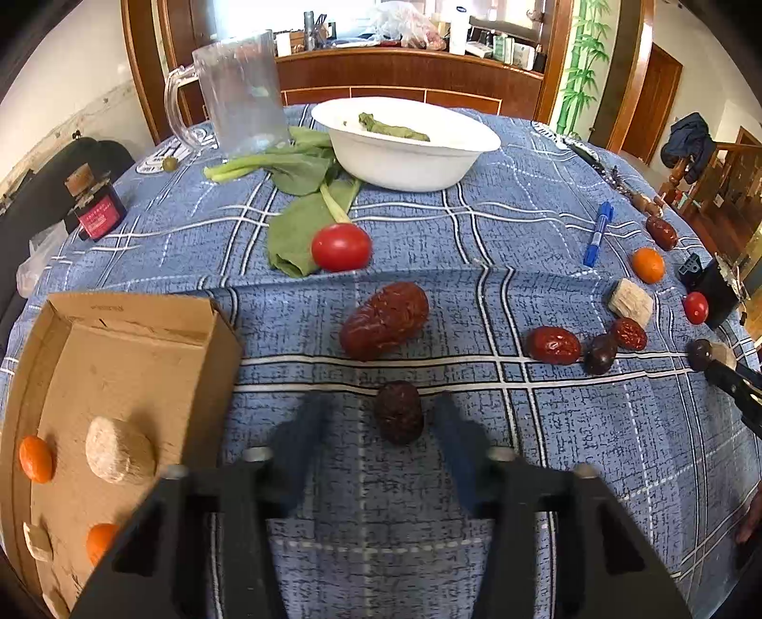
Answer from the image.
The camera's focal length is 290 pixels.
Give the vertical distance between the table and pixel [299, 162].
Approximately 18 mm
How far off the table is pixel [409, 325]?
Approximately 15 mm
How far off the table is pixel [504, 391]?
Approximately 0 mm
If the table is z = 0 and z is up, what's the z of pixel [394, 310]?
Approximately 20 mm
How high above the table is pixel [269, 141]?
Approximately 20 mm
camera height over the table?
Approximately 126 mm
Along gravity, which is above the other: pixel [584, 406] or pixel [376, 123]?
Pixel [376, 123]
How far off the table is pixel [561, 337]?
Approximately 16 mm
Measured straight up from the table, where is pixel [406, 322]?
Approximately 17 mm
